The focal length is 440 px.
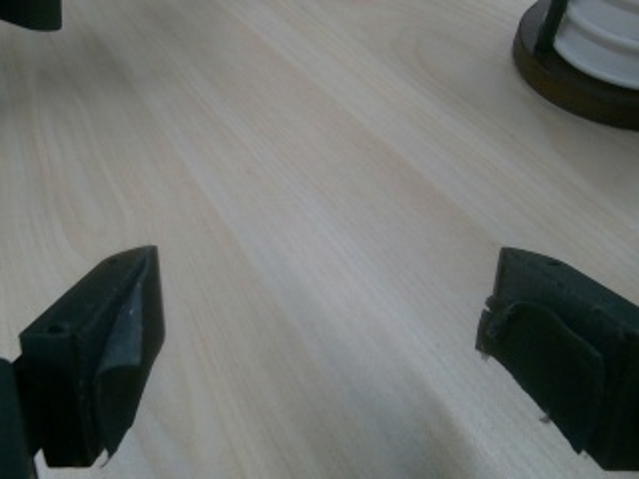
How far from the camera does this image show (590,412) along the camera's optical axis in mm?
71

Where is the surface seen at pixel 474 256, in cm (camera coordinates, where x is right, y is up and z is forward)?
(5.6, -0.6, 16.3)

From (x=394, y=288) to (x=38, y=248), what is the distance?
146 millimetres

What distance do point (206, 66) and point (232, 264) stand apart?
0.446 feet

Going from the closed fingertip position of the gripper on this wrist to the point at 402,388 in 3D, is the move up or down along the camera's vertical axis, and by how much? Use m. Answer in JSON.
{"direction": "down", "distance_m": 0.040}

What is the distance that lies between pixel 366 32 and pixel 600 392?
0.232 m

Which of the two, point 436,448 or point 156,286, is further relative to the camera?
point 436,448

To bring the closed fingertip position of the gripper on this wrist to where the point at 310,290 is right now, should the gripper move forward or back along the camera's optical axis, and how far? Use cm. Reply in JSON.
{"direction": "forward", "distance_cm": 4.5}

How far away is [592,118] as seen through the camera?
0.198m

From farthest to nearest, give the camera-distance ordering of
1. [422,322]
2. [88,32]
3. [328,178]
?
[88,32] → [328,178] → [422,322]

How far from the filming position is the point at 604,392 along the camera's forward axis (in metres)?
0.069

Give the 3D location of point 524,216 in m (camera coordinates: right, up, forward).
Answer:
(0.077, 0.009, 0.172)

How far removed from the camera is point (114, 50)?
0.258 meters

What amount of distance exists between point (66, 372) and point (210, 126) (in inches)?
6.74

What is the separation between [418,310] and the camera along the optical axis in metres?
0.152

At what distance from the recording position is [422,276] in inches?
6.25

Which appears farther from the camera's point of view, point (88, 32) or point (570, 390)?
point (88, 32)

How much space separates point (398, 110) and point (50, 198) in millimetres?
168

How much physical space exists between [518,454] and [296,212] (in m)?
0.110

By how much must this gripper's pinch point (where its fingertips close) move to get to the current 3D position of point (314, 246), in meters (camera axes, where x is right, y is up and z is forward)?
(-0.002, 0.004, 0.056)

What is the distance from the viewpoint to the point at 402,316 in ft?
0.494

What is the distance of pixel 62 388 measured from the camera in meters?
0.060

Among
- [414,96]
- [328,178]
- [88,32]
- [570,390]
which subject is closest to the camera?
[570,390]

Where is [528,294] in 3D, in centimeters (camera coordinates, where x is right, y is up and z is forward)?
(4.0, -1.1, 8.7)

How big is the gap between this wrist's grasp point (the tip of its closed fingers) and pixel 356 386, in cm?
4.8

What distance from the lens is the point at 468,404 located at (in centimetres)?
13.3
